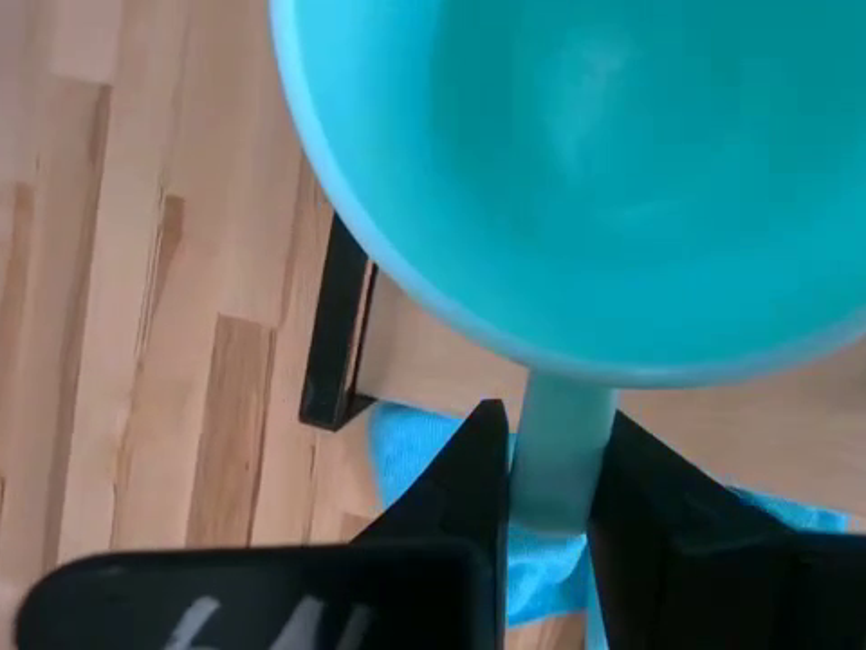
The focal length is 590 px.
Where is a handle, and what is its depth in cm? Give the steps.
Position in the image: (571, 407)
Opposite edges: (516, 447), (599, 464)
Size in pixels = √((599 − 516)² + (464 − 447)²) = 85 px
Actual size ≈ 1.2 cm
Distance = focal length × actual size ÷ size in pixels = 590 × 1.2 ÷ 85 = 8.3 cm
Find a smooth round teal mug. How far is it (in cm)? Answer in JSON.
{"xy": [666, 186], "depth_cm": 11.1}
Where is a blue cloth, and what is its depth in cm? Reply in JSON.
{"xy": [549, 567], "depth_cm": 32.0}
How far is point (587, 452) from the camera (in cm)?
8.6
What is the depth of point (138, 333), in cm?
36.4
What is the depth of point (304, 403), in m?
0.16
